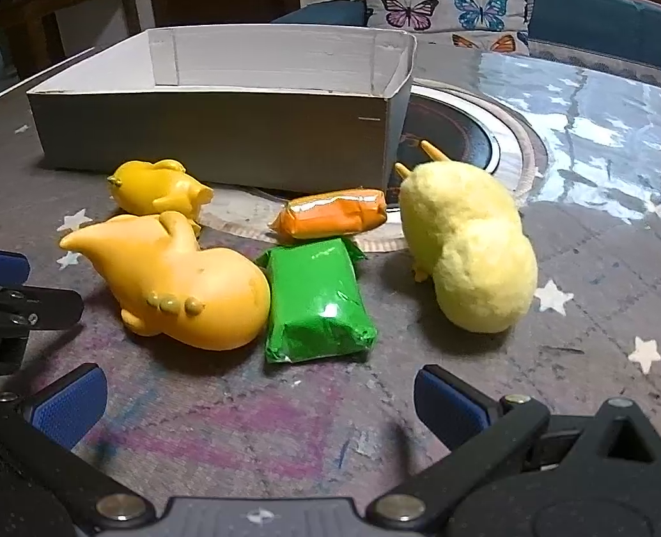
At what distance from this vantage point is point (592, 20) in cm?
147.5

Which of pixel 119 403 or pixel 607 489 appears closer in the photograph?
pixel 607 489

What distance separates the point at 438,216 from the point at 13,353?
0.558ft

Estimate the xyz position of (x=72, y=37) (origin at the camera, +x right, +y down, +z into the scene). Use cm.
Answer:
(-158.2, -146.9, 240.7)

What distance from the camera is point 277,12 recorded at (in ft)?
7.157

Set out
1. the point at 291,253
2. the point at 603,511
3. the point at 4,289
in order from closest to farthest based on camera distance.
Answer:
1. the point at 603,511
2. the point at 4,289
3. the point at 291,253

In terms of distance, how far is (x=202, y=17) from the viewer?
231.6 cm

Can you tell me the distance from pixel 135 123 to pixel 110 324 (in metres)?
0.151

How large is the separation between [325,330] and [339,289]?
0.018 m

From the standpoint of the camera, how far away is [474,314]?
0.182 meters

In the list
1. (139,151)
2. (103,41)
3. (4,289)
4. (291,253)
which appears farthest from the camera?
(103,41)

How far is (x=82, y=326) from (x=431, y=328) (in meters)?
0.167

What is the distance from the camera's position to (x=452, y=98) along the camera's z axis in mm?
445

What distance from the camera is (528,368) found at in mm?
191

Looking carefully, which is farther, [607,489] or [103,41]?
[103,41]

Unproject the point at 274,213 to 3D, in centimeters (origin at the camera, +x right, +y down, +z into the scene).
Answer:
(-3.3, -3.3, 28.3)

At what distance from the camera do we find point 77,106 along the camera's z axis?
29.1cm

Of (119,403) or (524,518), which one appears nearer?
(524,518)

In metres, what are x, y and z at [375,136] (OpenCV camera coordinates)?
(0.027, -0.075, 0.266)

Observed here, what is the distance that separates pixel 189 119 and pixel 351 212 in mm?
139

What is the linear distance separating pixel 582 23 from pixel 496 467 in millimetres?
1996

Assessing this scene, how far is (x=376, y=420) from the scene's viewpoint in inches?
6.90

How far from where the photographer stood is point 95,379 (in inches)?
4.53
